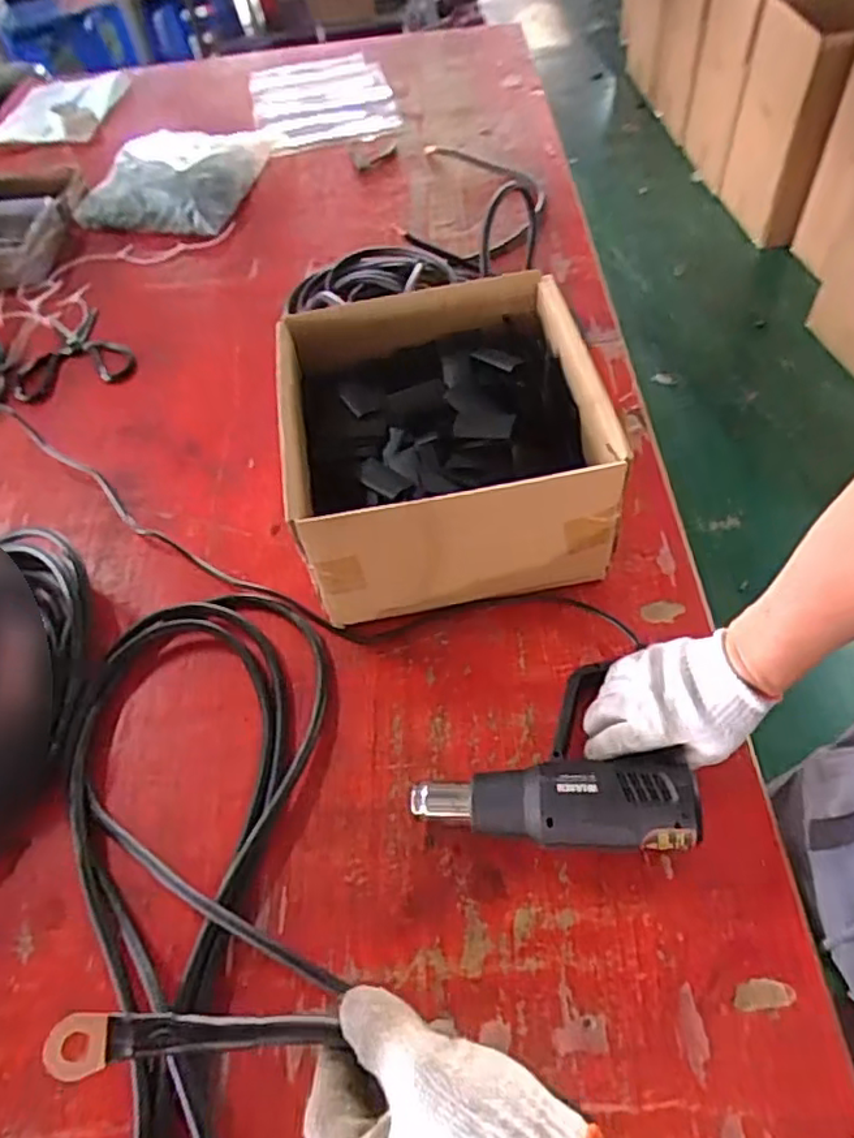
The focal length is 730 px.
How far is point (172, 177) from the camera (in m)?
1.23
